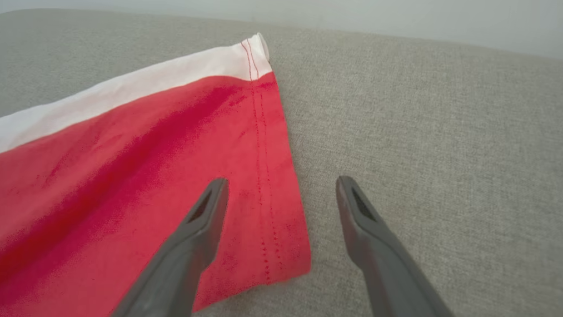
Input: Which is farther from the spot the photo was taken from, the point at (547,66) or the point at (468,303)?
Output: The point at (547,66)
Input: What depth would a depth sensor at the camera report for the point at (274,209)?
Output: 136mm
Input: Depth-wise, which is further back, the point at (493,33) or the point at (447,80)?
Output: The point at (493,33)
